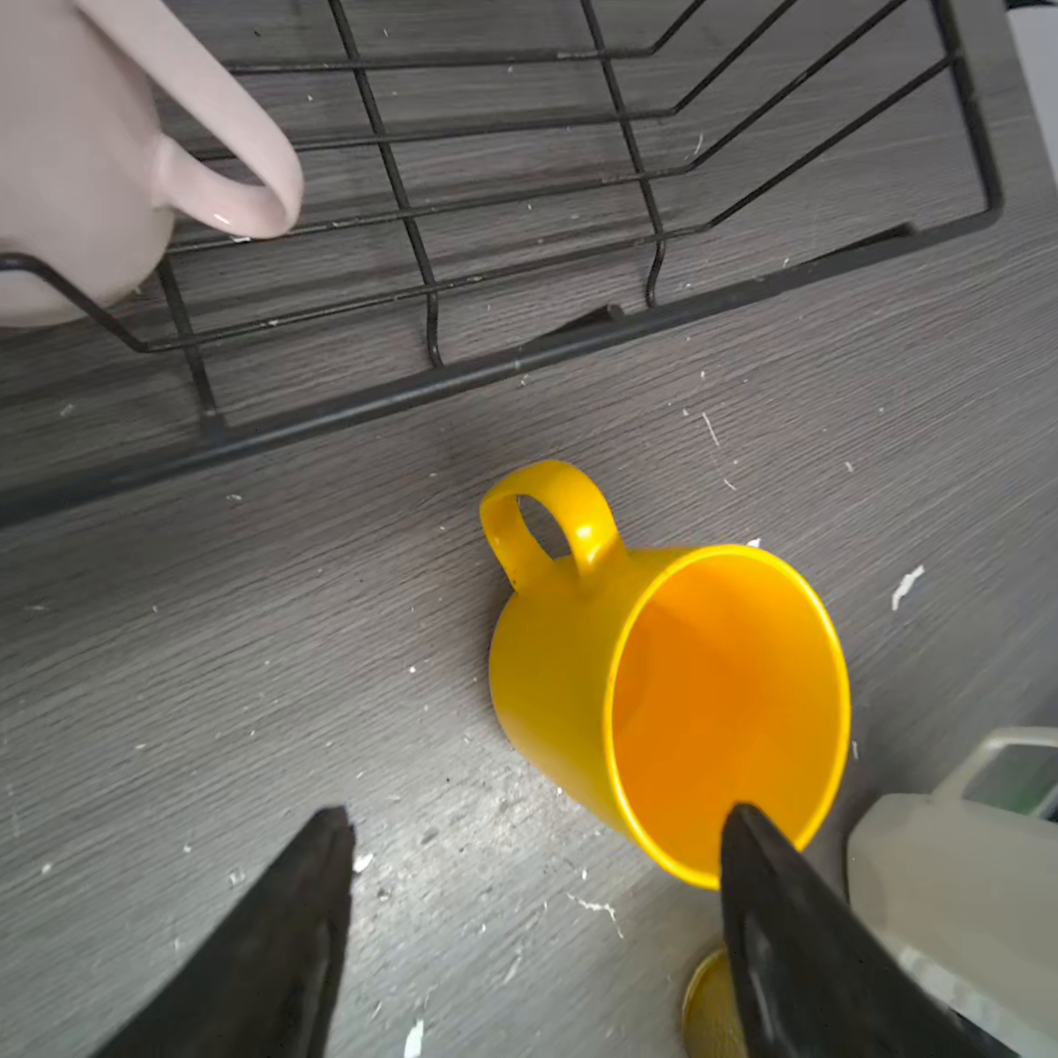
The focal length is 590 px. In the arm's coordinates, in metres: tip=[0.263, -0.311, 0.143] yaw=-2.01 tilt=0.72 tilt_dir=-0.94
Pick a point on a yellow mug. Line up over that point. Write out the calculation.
Yellow mug: pixel (742, 703)
Where the gripper would land: (383, 712)
Gap right in the picture ≈ 0.107 m
Gap up in the picture ≈ 0.005 m
Picture right, in the arm's axes = (cos(yaw), sin(yaw)) = (cos(-2.01), sin(-2.01)) = (-0.425, -0.905)
Picture up, in the arm's axes = (-sin(yaw), cos(yaw)) = (0.905, -0.425)
Move = gap right × picture right + gap up × picture up = 0.107 × (-0.425, -0.905) + 0.005 × (0.905, -0.425) = (-0.041, -0.099) m
Target = tip + move = (0.263, -0.311) + (-0.041, -0.099) = (0.222, -0.410) m
Distance to move = √((-0.041)² + (-0.099)²) = 0.107 m
Lined up to begin with (within 0.02 m)? 0.107 ≥ 0.02, so no
